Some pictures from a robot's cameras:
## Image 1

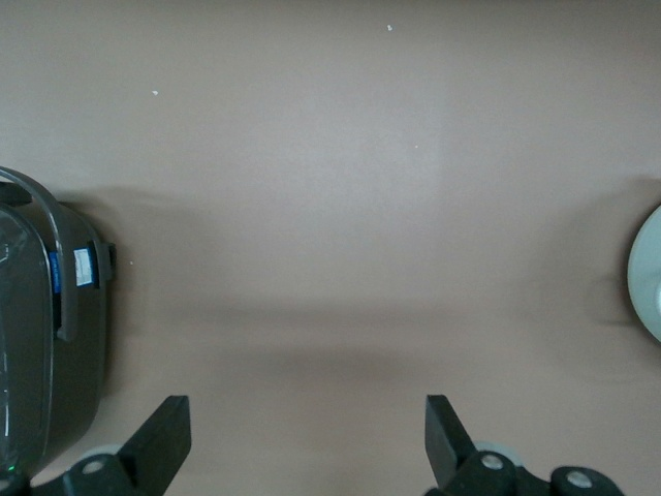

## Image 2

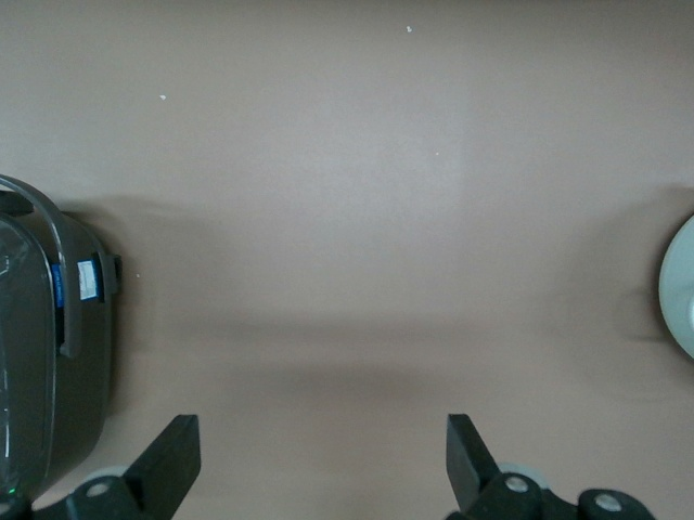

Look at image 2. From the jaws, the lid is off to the left as seen in the photo.
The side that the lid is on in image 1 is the left.
